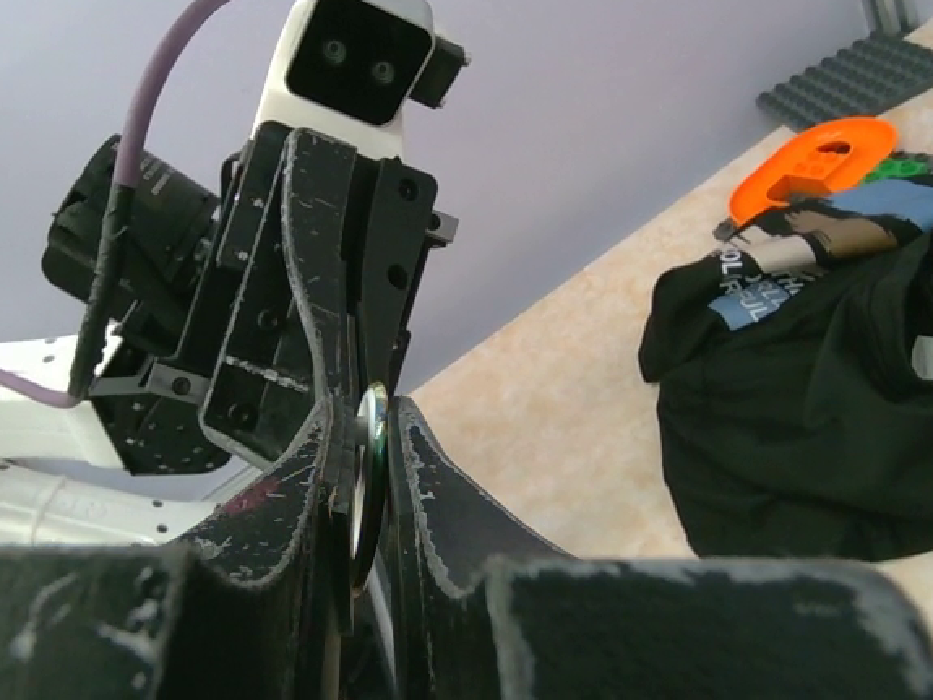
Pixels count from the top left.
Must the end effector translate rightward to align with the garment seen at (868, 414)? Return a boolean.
true

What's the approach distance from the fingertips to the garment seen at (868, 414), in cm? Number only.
11.5

